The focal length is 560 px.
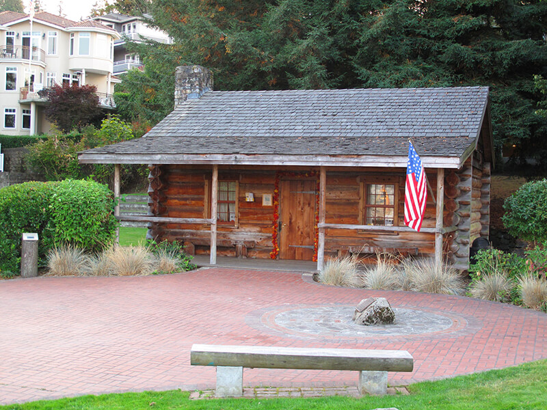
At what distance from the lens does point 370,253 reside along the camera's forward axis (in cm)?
1455

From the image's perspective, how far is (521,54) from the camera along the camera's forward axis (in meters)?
21.7

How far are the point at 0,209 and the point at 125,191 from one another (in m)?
19.8

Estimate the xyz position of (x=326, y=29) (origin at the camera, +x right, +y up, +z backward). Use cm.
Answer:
(224, 743, -2373)

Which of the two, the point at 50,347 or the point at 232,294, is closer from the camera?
the point at 50,347

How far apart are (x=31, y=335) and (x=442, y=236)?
935 centimetres

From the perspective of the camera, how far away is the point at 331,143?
541 inches

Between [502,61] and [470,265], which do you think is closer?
[470,265]

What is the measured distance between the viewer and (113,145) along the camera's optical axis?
14883 millimetres

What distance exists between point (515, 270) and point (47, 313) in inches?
345

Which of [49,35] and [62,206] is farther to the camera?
[49,35]

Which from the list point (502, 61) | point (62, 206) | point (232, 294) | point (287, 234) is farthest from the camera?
point (502, 61)

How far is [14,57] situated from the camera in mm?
44312

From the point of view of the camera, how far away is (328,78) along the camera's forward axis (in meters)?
25.6

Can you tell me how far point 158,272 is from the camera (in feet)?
43.4

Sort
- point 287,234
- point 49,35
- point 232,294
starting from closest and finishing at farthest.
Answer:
1. point 232,294
2. point 287,234
3. point 49,35

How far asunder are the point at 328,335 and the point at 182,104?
12.1 metres

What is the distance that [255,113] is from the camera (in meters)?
16.7

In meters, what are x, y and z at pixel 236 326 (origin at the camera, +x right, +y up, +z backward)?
(-0.55, -1.79, -8.27)

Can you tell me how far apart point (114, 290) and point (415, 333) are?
20.0 ft

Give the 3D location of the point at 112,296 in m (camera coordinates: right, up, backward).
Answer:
(-3.00, -1.71, -10.45)

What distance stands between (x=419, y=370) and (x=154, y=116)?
24.2 m

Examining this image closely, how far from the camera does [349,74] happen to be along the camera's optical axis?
26094mm
